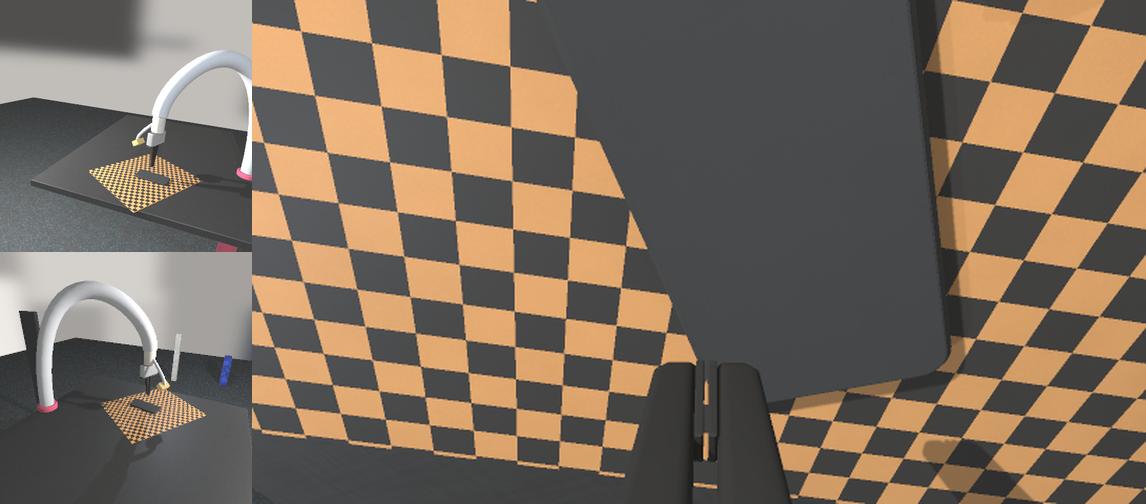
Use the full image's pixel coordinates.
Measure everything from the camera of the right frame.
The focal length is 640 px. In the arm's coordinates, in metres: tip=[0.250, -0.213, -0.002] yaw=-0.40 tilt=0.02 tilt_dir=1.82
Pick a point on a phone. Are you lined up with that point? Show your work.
Phone: at (775, 177)
Where the gripper would land: (710, 194)
Error right in the picture ≈ 0.014 m
Error up in the picture ≈ 0.006 m
Picture right, in the arm's axes = (cos(yaw), sin(yaw)) = (cos(-0.40), sin(-0.40)) = (0.921, -0.389)
Picture up, in the arm's axes = (-sin(yaw), cos(yaw)) = (0.389, 0.921)
Move = error right * picture right + error up * picture up = 0.014 * (0.921, -0.389) + 0.006 * (0.389, 0.921) = (0.015, 0.000) m
Goal = tip + move = (0.250, -0.213) + (0.015, 0.000) = (0.265, -0.213) m
Distance to move = sqrt(0.015^2 + 0.000^2) = 0.015 m
Lined up (within 0.02 m)? 0.015 < 0.02, so yes
